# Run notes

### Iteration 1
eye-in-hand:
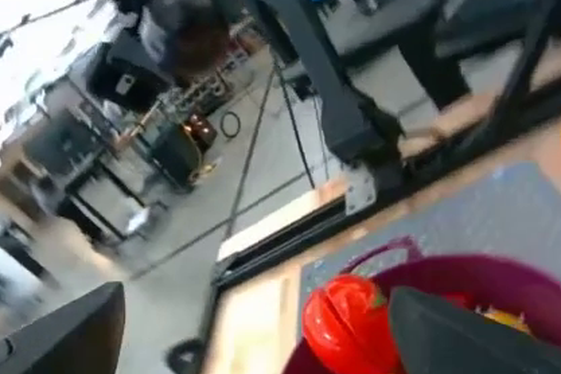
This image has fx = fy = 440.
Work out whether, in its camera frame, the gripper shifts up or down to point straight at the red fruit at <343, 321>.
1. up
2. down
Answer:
2.
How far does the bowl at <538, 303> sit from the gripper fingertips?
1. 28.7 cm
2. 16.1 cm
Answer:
2.

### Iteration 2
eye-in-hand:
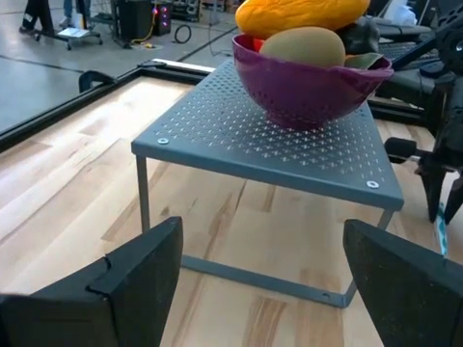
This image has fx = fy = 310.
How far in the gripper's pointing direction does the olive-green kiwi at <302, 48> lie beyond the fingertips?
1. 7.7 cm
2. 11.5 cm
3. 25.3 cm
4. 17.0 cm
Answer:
4.

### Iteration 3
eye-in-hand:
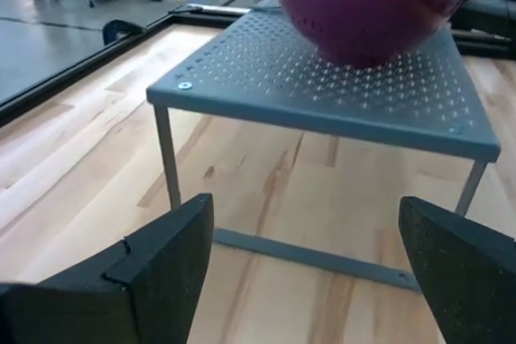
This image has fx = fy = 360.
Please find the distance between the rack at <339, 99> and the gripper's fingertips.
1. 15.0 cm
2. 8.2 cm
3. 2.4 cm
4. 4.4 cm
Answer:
1.

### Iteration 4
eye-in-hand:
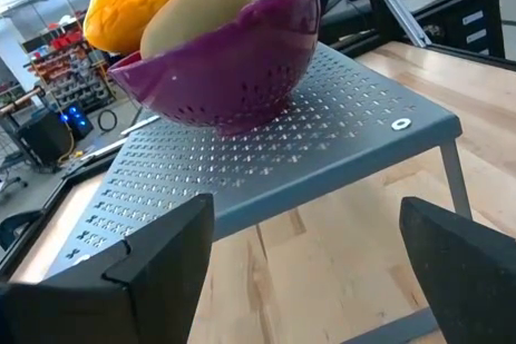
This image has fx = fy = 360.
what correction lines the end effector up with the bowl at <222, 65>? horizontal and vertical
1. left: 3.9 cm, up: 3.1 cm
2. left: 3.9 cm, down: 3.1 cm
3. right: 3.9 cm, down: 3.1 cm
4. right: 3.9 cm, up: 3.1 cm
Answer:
1.
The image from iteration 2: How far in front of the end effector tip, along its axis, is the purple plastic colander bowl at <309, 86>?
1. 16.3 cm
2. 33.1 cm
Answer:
1.
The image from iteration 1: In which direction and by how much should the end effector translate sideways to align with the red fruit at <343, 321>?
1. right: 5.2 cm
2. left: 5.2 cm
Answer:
1.
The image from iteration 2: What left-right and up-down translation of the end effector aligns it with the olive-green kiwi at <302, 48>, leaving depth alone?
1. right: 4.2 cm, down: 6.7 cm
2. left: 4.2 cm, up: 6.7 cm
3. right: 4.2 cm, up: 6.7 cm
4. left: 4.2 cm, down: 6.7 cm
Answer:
3.
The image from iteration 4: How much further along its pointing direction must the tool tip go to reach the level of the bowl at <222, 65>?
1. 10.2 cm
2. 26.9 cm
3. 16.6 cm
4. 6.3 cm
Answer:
1.
